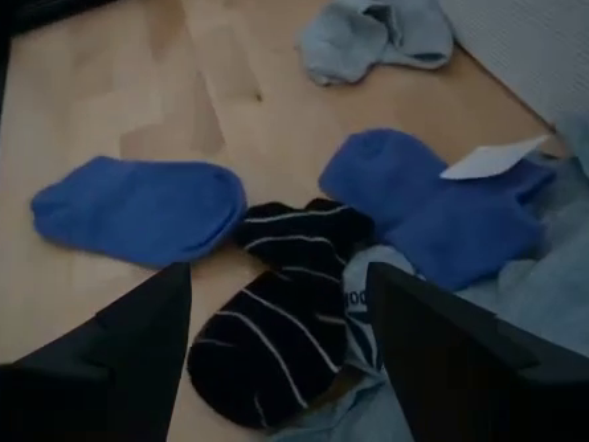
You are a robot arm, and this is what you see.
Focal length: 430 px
- Should the end effector go left or right so it's aligned with the grey sock near (383, 25)?
- right
- Does reaching the white card tag near (491, 159) mean moving the hand left or right?
- right
- Up or down relative to the camera picture to get the arm pointing at the grey sock near (383, 25)?
- up
